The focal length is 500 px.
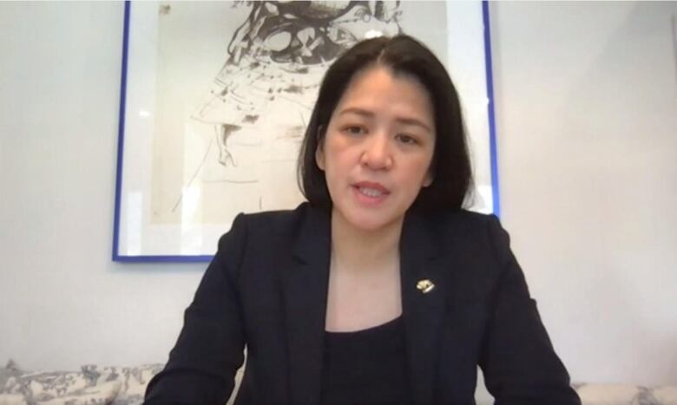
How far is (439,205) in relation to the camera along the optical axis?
1000mm

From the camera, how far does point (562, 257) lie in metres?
1.38

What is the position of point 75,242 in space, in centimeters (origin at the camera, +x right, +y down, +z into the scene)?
(-76, 12, 145)

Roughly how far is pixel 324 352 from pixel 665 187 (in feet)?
3.67

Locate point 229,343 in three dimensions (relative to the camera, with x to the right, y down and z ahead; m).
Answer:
(-0.19, 0.24, 0.86)

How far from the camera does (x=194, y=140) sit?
4.69 feet

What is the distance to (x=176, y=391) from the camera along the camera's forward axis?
2.56 feet

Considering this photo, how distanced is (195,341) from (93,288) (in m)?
0.76

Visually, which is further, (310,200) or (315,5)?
(315,5)

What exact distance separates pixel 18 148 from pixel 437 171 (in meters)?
1.26

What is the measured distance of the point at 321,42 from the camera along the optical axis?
145cm

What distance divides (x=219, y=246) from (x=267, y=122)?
571mm

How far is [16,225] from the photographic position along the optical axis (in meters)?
1.46

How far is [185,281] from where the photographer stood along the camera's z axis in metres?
1.41

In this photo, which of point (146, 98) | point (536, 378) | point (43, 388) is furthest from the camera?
point (146, 98)

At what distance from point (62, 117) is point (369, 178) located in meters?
1.12

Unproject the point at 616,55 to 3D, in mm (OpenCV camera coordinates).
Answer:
(805, -425, 1438)

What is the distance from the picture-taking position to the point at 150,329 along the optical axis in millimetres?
1406

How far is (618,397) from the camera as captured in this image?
1.20 meters

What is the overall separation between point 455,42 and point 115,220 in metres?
1.10

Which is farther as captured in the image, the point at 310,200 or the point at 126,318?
the point at 126,318

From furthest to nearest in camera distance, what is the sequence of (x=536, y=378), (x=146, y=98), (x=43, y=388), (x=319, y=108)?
(x=146, y=98) > (x=43, y=388) > (x=319, y=108) > (x=536, y=378)
